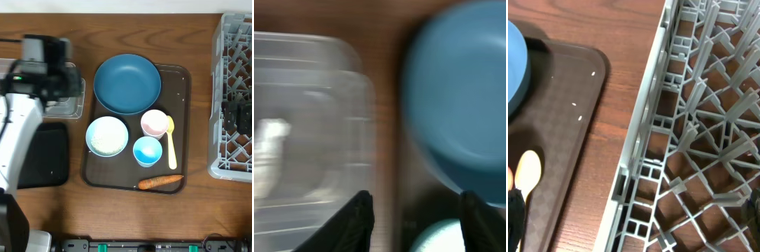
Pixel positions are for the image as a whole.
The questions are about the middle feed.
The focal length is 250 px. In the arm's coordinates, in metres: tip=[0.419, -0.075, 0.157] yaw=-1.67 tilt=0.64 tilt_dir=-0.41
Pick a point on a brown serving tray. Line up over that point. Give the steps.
Brown serving tray: pixel (423, 195)
Spot straight below the gripper: (375, 170)
Offset right in the picture ≈ 0.051 m
Offset up in the picture ≈ -0.025 m
Picture right, in the arm's axes = (cos(yaw), sin(yaw)) = (cos(-1.67), sin(-1.67)) = (-0.099, -0.995)
Picture up, in the arm's axes = (-sin(yaw), cos(yaw)) = (0.995, -0.099)
Move = offset right · picture right + offset up · picture up = 0.051 · (-0.099, -0.995) + (-0.025) · (0.995, -0.099) = (-0.030, -0.048) m
Target = tip + move = (0.419, -0.075) + (-0.030, -0.048) = (0.389, -0.123) m
Length of the move = √((-0.030)² + (-0.048)²) = 0.057 m
Lined up to begin with (within 0.02 m)? 0.057 ≥ 0.02, so no
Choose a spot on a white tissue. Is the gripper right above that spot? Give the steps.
White tissue: pixel (264, 152)
Spot straight below the gripper: (375, 170)
Offset right in the picture ≈ -0.095 m
Offset up in the picture ≈ 0.018 m
Picture right, in the arm's axes = (cos(yaw), sin(yaw)) = (cos(-1.67), sin(-1.67)) = (-0.099, -0.995)
Picture up, in the arm's axes = (-sin(yaw), cos(yaw)) = (0.995, -0.099)
Move = offset right · picture right + offset up · picture up = -0.095 · (-0.099, -0.995) + 0.018 · (0.995, -0.099) = (0.027, 0.093) m
Target = tip + move = (0.419, -0.075) + (0.027, 0.093) = (0.446, 0.018) m
Length of the move = √(0.027² + 0.093²) = 0.097 m
Lined up (within 0.02 m)? 0.097 ≥ 0.02, so no
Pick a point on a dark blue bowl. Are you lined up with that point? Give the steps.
Dark blue bowl: pixel (503, 108)
Spot straight below the gripper: (375, 170)
Offset right in the picture ≈ 0.146 m
Offset up in the picture ≈ 0.073 m
Picture right, in the arm's axes = (cos(yaw), sin(yaw)) = (cos(-1.67), sin(-1.67)) = (-0.099, -0.995)
Picture up, in the arm's axes = (-sin(yaw), cos(yaw)) = (0.995, -0.099)
Move = offset right · picture right + offset up · picture up = 0.146 · (-0.099, -0.995) + 0.073 · (0.995, -0.099) = (0.058, -0.152) m
Target = tip + move = (0.419, -0.075) + (0.058, -0.152) = (0.477, -0.227) m
Length of the move = √(0.058² + (-0.152)²) = 0.163 m
Lined up (within 0.02 m)? 0.163 ≥ 0.02, so no
